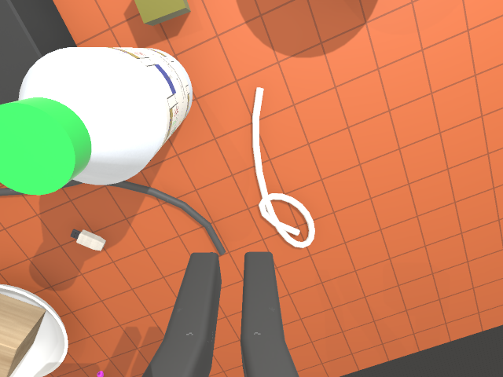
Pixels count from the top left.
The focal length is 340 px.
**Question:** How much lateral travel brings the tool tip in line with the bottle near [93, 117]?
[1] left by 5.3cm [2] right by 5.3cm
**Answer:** 1

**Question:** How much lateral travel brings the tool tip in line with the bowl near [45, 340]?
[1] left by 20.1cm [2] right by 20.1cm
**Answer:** 1

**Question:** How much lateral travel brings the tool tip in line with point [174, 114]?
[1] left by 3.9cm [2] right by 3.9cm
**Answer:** 1

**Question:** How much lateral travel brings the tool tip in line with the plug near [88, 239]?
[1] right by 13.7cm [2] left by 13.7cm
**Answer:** 2

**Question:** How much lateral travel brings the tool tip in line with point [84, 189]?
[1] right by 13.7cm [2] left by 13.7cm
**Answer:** 2

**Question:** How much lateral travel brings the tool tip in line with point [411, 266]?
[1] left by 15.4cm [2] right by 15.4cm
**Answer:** 2

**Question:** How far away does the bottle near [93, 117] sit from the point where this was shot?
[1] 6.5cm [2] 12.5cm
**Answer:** 2

